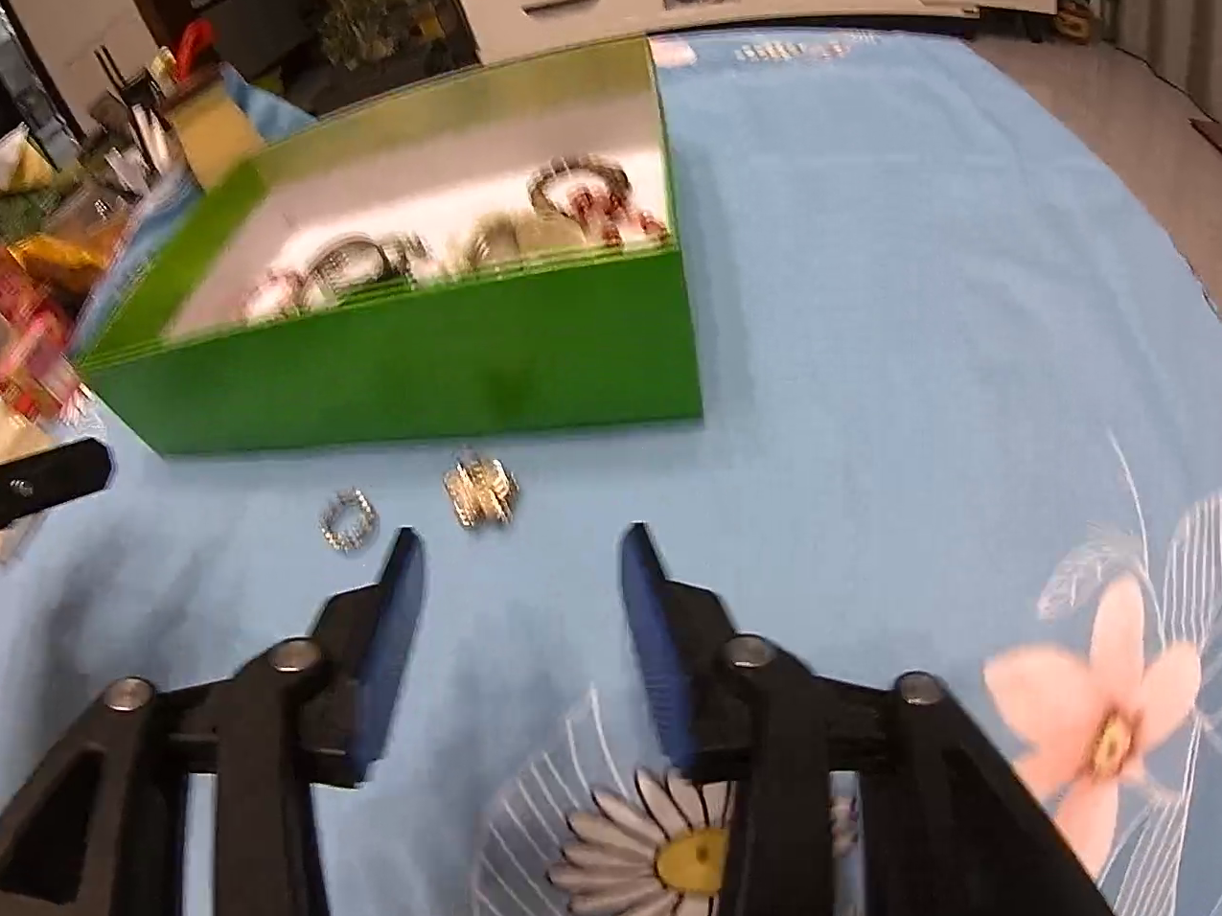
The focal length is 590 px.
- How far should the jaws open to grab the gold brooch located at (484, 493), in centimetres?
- Best guess: 2.3 centimetres.
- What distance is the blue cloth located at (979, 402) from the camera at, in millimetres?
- 159 millimetres.
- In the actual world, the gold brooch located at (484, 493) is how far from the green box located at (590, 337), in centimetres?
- Close to 6.0 centimetres.
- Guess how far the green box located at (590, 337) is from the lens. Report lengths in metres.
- About 0.168 metres from the camera.
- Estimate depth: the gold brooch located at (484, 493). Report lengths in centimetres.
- Maybe 18.6 centimetres.
